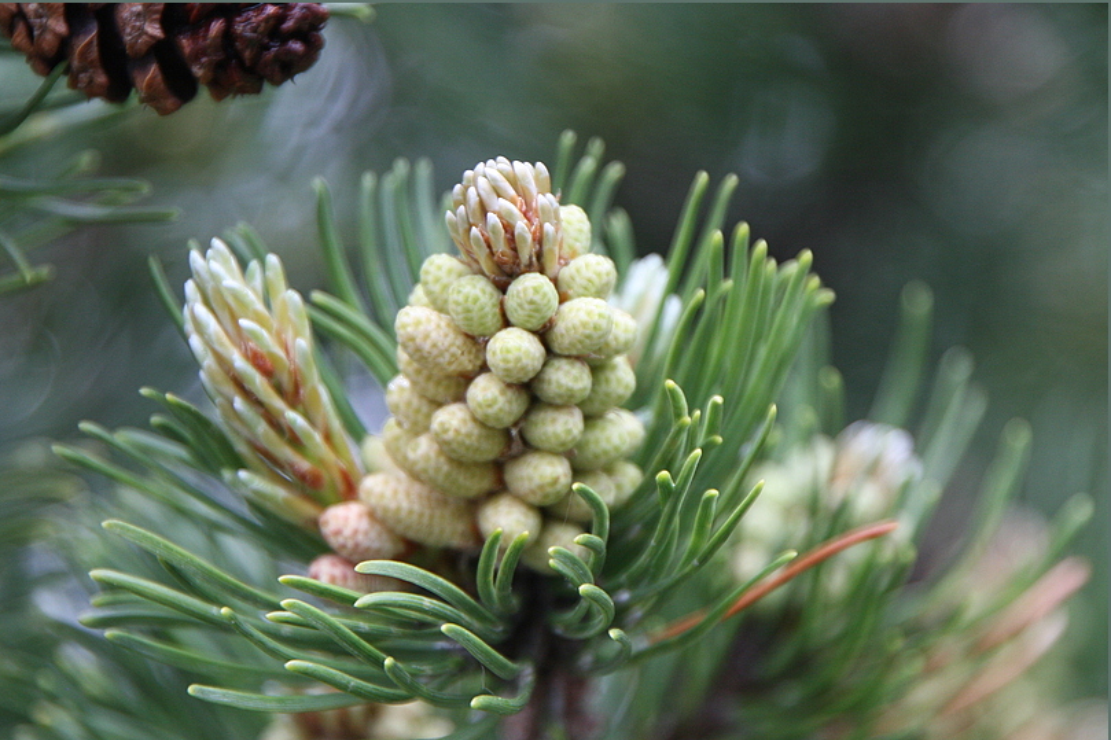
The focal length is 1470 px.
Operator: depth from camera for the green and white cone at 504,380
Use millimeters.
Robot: 139
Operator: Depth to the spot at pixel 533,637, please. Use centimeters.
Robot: 15.6
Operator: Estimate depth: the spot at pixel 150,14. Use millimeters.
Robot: 146
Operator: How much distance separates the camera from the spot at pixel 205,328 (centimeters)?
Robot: 13.9
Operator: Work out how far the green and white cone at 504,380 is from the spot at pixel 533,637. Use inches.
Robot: 1.2
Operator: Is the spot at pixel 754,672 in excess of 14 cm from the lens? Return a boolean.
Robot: true
